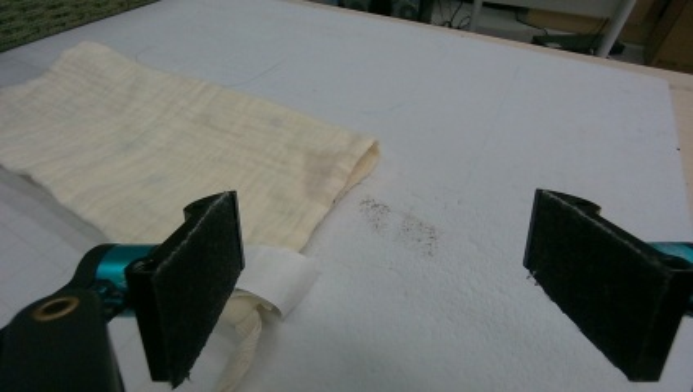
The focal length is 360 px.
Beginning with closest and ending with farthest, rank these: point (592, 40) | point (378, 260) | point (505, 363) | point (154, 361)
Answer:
point (154, 361) → point (505, 363) → point (378, 260) → point (592, 40)

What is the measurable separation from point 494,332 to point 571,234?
3.52 inches

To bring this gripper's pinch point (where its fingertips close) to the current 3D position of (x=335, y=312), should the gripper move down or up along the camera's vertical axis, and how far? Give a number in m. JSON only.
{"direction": "down", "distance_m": 0.046}

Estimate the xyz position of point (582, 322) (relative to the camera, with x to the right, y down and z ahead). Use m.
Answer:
(0.053, 0.028, 0.078)

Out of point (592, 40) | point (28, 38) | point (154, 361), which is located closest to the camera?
point (154, 361)

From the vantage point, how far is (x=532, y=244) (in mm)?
96

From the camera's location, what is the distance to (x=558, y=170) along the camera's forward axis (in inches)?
9.10

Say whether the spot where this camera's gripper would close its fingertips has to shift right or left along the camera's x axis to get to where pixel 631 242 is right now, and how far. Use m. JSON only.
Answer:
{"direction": "right", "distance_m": 0.046}

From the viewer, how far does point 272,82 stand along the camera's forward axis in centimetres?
31.7

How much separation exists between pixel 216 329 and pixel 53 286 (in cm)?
8.7

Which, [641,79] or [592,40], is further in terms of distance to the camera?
[592,40]

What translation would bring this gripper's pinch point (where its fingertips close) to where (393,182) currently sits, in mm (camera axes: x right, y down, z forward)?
(20, -15, 110)

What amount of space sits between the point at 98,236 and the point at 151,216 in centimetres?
2.9

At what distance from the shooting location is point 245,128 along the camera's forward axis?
24.9 cm

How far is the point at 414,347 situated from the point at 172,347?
10.9 cm

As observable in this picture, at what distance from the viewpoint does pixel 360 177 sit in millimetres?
224

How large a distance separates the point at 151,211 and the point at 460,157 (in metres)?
0.194

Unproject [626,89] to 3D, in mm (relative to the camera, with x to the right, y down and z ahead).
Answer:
(247, -94, 310)

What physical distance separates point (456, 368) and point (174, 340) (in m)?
0.117

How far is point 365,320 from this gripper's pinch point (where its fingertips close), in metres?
0.067

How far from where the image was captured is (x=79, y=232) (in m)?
0.193

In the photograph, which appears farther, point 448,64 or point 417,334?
point 448,64

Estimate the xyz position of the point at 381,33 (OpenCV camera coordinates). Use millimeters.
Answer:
(40, -183, 399)

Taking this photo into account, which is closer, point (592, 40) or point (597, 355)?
point (597, 355)

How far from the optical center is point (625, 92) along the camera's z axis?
1.002 feet

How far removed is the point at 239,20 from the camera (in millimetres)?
431

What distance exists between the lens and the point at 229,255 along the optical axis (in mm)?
96
